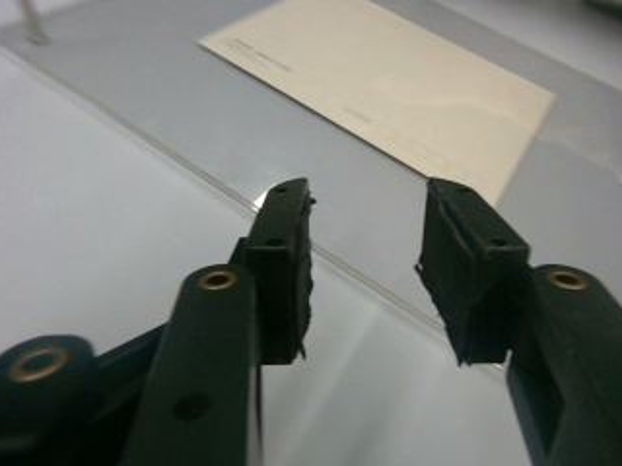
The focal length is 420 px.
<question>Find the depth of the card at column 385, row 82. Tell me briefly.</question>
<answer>Depth: 24.6 centimeters.</answer>
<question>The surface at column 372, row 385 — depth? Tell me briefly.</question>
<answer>Roughly 13.9 centimeters.</answer>
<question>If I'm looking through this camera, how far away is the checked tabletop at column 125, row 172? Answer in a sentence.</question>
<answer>I can't find the checked tabletop in this picture.</answer>
